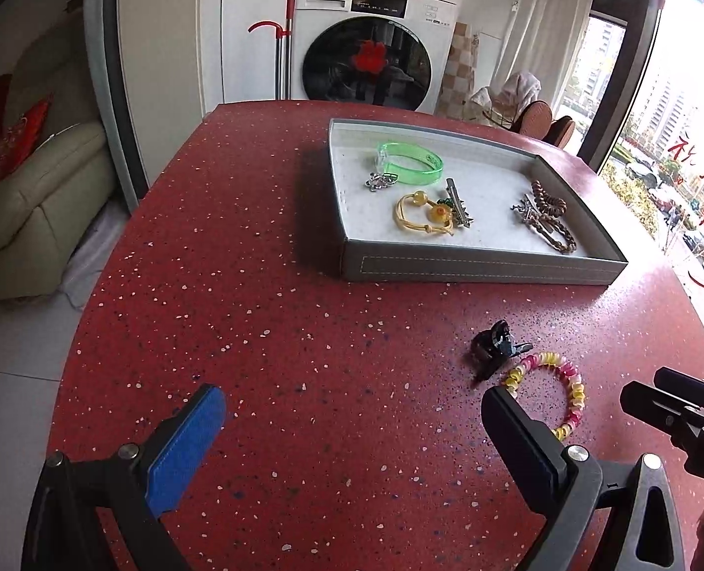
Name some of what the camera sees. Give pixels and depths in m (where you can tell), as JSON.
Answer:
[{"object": "sofa", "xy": [26, 208]}, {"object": "grey tray", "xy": [478, 263], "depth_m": 0.198}, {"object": "washing machine", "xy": [373, 49], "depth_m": 0.888}, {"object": "round red speckled table", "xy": [299, 356], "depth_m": 0.167}, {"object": "pink-yellow spiral hair tie", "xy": [555, 391]}, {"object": "green bangle", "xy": [411, 161]}]

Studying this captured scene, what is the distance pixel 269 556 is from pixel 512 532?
0.126 metres

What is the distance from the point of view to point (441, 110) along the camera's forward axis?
1181 millimetres

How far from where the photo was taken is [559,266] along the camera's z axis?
20.8 centimetres

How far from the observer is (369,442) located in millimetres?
140

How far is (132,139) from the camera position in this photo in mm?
745

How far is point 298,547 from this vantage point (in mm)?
101

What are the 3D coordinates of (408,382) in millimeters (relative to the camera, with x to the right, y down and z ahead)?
(32, 54, 163)

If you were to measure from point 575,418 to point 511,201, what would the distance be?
0.241 metres

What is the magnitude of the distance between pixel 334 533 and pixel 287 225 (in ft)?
0.697

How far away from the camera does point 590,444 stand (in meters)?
0.139

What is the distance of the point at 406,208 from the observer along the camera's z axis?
10.22 inches

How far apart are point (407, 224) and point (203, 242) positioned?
6.33 inches

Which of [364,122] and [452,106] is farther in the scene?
[452,106]

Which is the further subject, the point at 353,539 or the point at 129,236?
the point at 129,236

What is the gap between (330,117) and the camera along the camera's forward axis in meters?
0.407

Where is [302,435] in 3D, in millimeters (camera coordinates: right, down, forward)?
(-25, 75, 139)

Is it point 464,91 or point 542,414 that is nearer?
point 542,414
